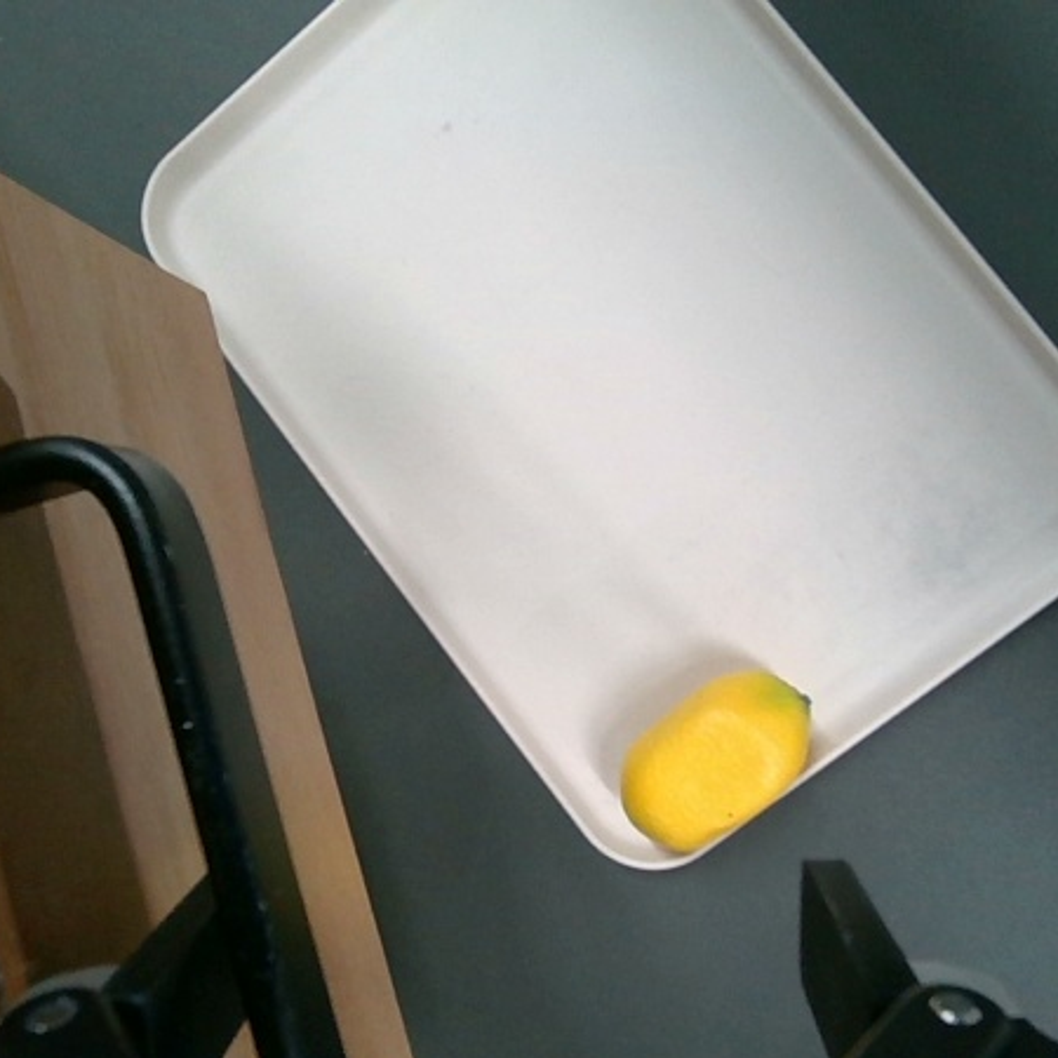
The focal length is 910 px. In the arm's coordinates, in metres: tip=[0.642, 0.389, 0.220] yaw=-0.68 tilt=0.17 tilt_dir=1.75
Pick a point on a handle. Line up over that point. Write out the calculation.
Handle: at (175, 659)
Going straight down, the gripper lands at: (635, 680)
Offset right in the image ≈ -0.040 m
Offset up in the image ≈ 0.042 m
Image right, in the arm's axes = (cos(yaw), sin(yaw)) = (cos(-0.68), sin(-0.68)) = (0.778, -0.629)
Image up, in the arm's axes = (-sin(yaw), cos(yaw)) = (0.629, 0.778)
Move = offset right * image right + offset up * image up = -0.040 * (0.778, -0.629) + 0.042 * (0.629, 0.778) = (-0.005, 0.058) m
New position = tip + move = (0.642, 0.389) + (-0.005, 0.058) = (0.637, 0.447) m
Length of the move = sqrt((-0.005)^2 + 0.058^2) = 0.058 m
Already lined up (within 0.02 m)? 0.058 >= 0.02, so no
